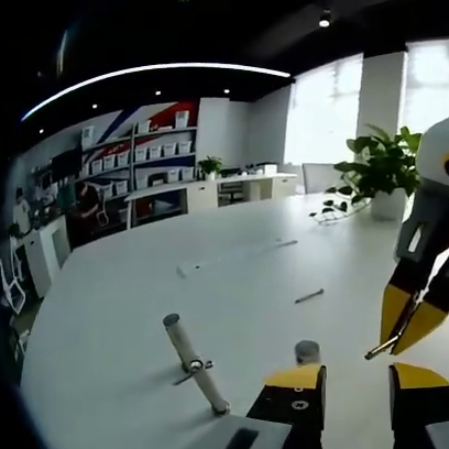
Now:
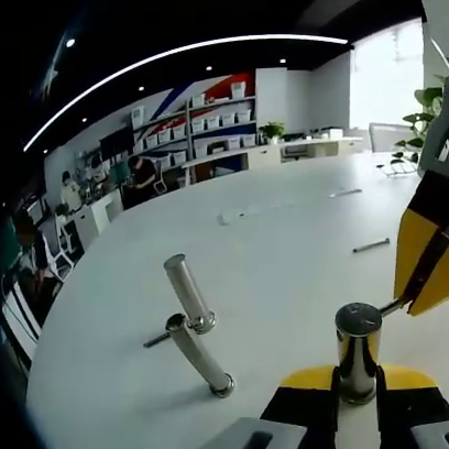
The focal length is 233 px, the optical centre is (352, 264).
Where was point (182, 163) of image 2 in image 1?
[123, 194]
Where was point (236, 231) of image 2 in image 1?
[196, 284]
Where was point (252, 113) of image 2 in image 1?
[192, 145]
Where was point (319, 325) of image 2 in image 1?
[280, 359]
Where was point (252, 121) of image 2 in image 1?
[192, 153]
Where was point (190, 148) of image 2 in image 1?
[132, 177]
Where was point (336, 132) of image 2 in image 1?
[270, 168]
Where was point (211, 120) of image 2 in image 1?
[154, 149]
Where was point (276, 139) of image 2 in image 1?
[214, 174]
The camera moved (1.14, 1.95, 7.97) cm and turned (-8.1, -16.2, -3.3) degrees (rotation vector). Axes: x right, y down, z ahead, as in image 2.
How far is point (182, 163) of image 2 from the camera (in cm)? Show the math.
Match in image 1: (123, 194)
Lens distortion: too large to triangulate
Estimated depth ≈ 348.8 cm
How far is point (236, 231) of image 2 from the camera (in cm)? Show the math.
Match in image 1: (196, 284)
Lens distortion: too large to triangulate
Estimated depth ≈ 32.5 cm
